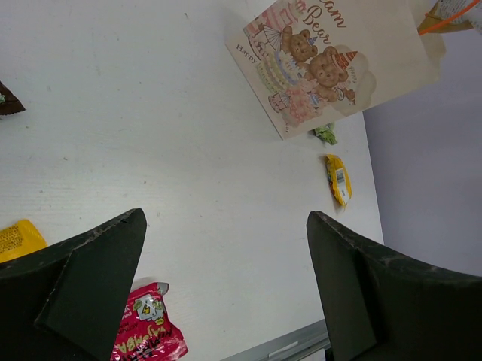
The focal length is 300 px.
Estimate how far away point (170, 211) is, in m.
0.398
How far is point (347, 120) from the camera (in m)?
0.779
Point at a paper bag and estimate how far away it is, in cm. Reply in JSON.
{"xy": [318, 60], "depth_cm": 45.8}
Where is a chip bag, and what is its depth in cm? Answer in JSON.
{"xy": [147, 336], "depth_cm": 34.2}
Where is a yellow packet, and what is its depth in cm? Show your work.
Pixel: (339, 178)
Endpoints: (333, 154), (345, 206)
Size in the image = √((345 − 333)² + (206 − 154)²) = 53 px
Actual size ≈ 11.7 cm
Distance = focal length × actual size / size in the image = 300 × 11.7 / 53 = 66.2 cm
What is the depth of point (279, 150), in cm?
57.3
